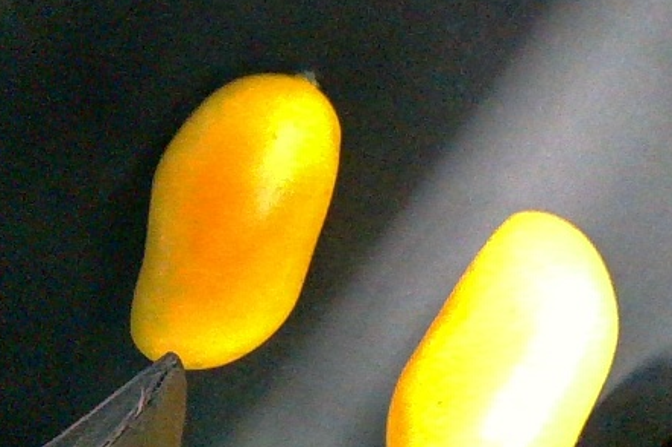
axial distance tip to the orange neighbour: 10.5 cm
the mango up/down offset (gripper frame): Down by 6.0 cm
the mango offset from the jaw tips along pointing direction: 6.4 cm
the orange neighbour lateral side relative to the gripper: Left
